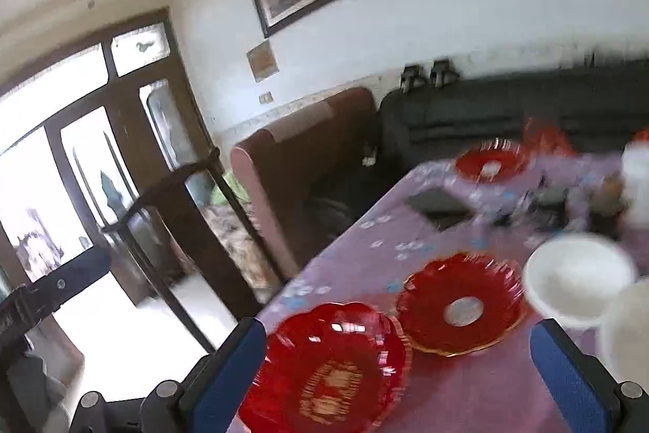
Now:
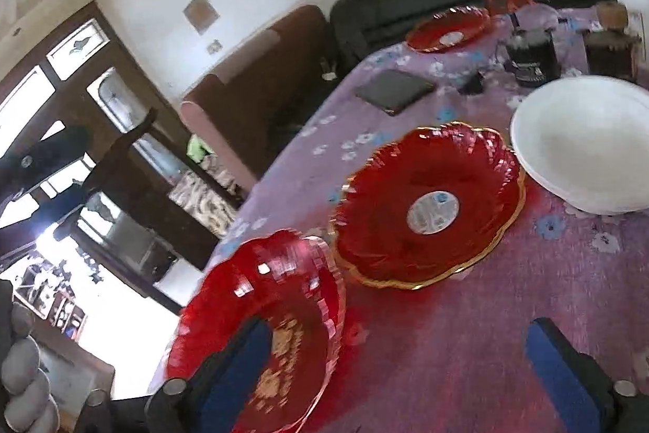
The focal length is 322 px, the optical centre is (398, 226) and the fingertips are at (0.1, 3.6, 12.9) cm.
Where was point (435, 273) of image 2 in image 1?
[463, 348]
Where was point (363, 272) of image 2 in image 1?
[417, 341]
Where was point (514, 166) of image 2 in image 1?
[522, 291]
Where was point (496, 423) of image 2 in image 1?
out of view
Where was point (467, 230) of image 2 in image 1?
[485, 326]
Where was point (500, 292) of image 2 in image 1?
[500, 366]
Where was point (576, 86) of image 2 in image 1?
[574, 243]
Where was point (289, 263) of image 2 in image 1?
[359, 326]
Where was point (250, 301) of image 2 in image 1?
[321, 347]
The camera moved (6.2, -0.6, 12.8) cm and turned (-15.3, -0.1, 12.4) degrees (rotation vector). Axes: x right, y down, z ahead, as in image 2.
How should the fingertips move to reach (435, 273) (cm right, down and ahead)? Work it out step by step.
Match in image 1: (463, 348)
Lens distortion: too large to triangulate
Depth by eye ≈ 21.2 cm
Right of the camera = (x - centre x) · depth / focal length = (435 - 398) · 21.2 / 322 = 2.4 cm
Down from the camera = (y - centre y) · depth / focal length = (273 - 226) · 21.2 / 322 = 3.1 cm
From the fingertips = (right, down, depth) - fingertips = (2.4, 3.1, 21.2) - (0.1, 3.6, 12.9) = (2.3, -0.5, 8.3) cm
Between the fingers? no
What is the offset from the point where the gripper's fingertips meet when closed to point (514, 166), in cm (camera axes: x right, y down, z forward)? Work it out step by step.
Match in image 1: (522, 291)
Lens distortion: too large to triangulate
Depth by eye ≈ 22.0 cm
Right of the camera ≈ 8.4 cm
Down from the camera ≈ -4.4 cm
From the fingertips = (right, down, depth) - fingertips = (8.4, -4.4, 22.0) - (0.1, 3.6, 12.9) = (8.3, -8.0, 9.1) cm
Between the fingers? no
